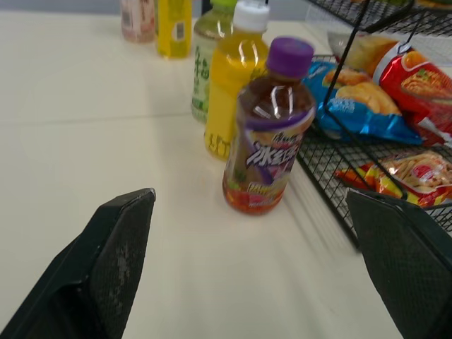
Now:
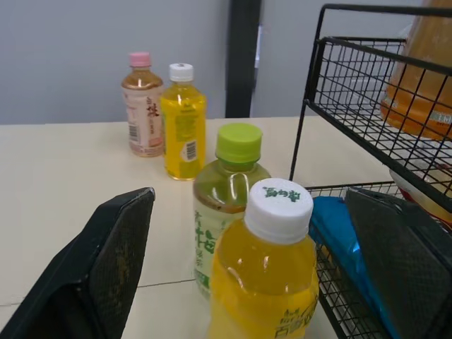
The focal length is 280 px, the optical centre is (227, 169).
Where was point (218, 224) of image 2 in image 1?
[212, 51]
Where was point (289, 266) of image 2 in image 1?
[256, 46]
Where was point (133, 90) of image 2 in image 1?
out of view
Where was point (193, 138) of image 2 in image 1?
[182, 18]
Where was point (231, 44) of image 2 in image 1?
out of view
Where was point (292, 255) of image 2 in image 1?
[257, 40]
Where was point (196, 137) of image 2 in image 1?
[184, 18]
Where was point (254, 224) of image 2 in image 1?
[238, 19]
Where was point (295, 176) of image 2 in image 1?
hidden
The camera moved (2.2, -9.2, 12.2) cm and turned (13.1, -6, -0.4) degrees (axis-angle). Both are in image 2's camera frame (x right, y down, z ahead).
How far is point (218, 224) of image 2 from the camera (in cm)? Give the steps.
In image 1: (212, 51)
Lens distortion: small
With the camera's turn undone = (212, 51) rotated by (-13.1, 6, 0.4) degrees = (242, 121)
Shift in y = 121 − 224 = -103 px
Pixels from centre = 121 − 169 = -48 px
Depth = (focal length × move down − pixels from centre × move ahead) ÷ shift = (280 × (-9.2) − (-48) × 12.2) ÷ (-103) = (-2576 − (-585.6)) ÷ (-103) = -1990.4 ÷ (-103) = 19.3 cm
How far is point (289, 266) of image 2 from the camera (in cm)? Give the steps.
In image 1: (256, 46)
Lens distortion: small
With the camera's turn undone = (256, 46) rotated by (-13.1, 6, 0.4) degrees = (284, 116)
Shift in y = 116 − 266 = -150 px
Pixels from centre = 116 − 169 = -53 px
Depth = (focal length × move down − pixels from centre × move ahead) ÷ shift = (280 × (-9.2) − (-53) × 12.2) ÷ (-150) = (-2576 − (-646.6)) ÷ (-150) = -1929.4 ÷ (-150) = 12.9 cm
